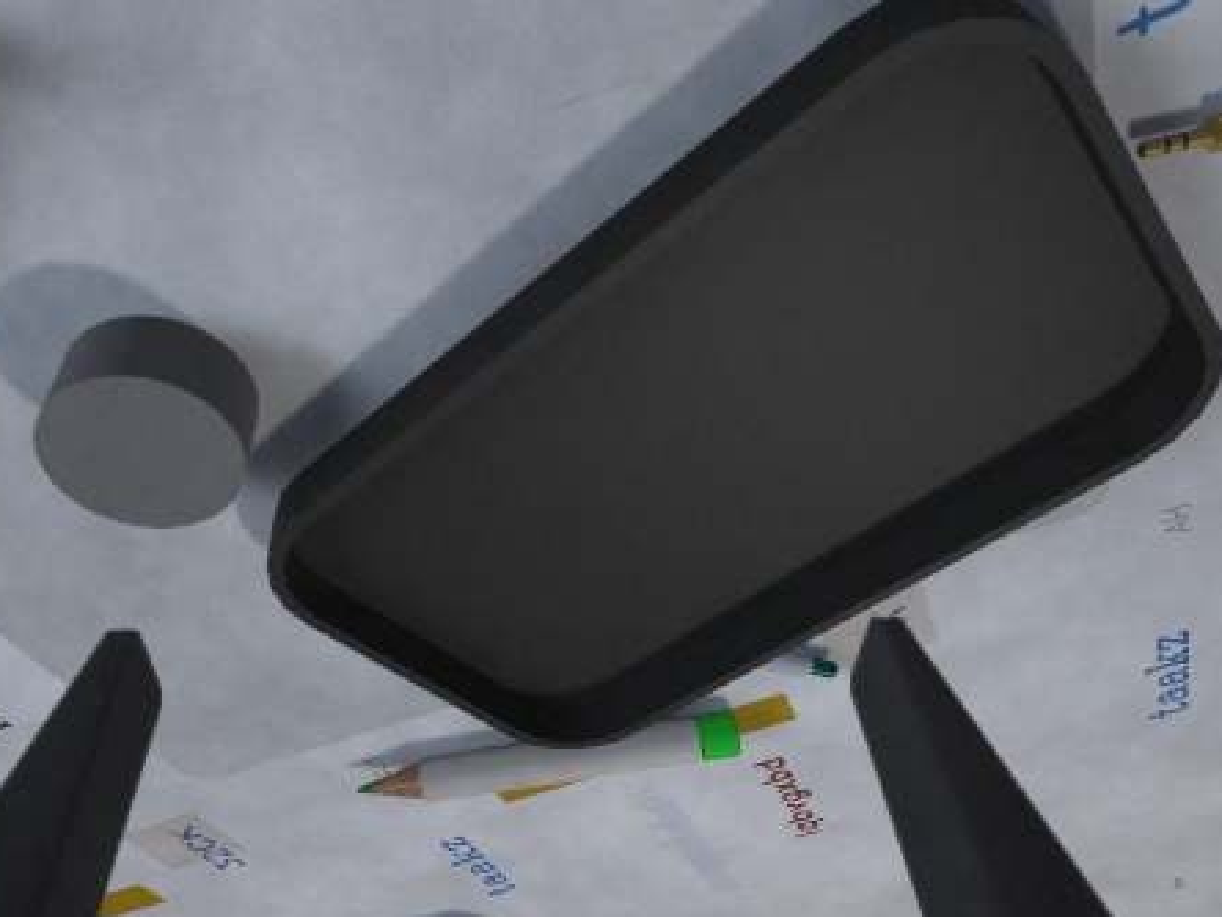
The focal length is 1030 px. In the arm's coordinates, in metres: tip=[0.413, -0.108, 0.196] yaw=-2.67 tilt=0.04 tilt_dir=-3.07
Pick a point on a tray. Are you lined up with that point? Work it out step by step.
Tray: at (766, 389)
Spot straight below the gripper: (484, 203)
Gap right in the picture ≈ 0.066 m
Gap up in the picture ≈ -0.047 m
Picture right, in the arm's axes = (cos(yaw), sin(yaw)) = (cos(-2.67), sin(-2.67)) = (-0.891, -0.454)
Picture up, in the arm's axes = (-sin(yaw), cos(yaw)) = (0.454, -0.891)
Move = gap right × picture right + gap up × picture up = 0.066 × (-0.891, -0.454) + (-0.047) × (0.454, -0.891) = (-0.080, 0.012) m
New position = tip + move = (0.413, -0.108) + (-0.080, 0.012) = (0.333, -0.096) m
Distance to move = √((-0.080)² + 0.012²) = 0.081 m
Lined up (within 0.02 m)? 0.081 ≥ 0.02, so no
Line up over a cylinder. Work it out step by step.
Cylinder: at (149, 422)
Spot straight below the gripper: (484, 203)
Gap right in the picture ≈ -0.072 m
Gap up in the picture ≈ -0.037 m
Picture right, in the arm's axes = (cos(yaw), sin(yaw)) = (cos(-2.67), sin(-2.67)) = (-0.891, -0.454)
Picture up, in the arm's axes = (-sin(yaw), cos(yaw)) = (0.454, -0.891)
Move = gap right × picture right + gap up × picture up = -0.072 × (-0.891, -0.454) + (-0.037) × (0.454, -0.891) = (0.047, 0.066) m
New position = tip + move = (0.413, -0.108) + (0.047, 0.066) = (0.460, -0.042) m
Distance to move = √(0.047² + 0.066²) = 0.081 m
Already lined up (within 0.02 m)? 0.081 ≥ 0.02, so no
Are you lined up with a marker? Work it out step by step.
Marker: at (562, 761)
Spot straight below the gripper: (484, 203)
Gap right in the picture ≈ 0.021 m
Gap up in the picture ≈ -0.192 m
Picture right, in the arm's axes = (cos(yaw), sin(yaw)) = (cos(-2.67), sin(-2.67)) = (-0.891, -0.454)
Picture up, in the arm's axes = (-sin(yaw), cos(yaw)) = (0.454, -0.891)
Move = gap right × picture right + gap up × picture up = 0.021 × (-0.891, -0.454) + (-0.192) × (0.454, -0.891) = (-0.106, 0.162) m
New position = tip + move = (0.413, -0.108) + (-0.106, 0.162) = (0.307, 0.054) m
Distance to move = √((-0.106)² + 0.162²) = 0.194 m
Lined up (within 0.02 m)? 0.194 ≥ 0.02, so no
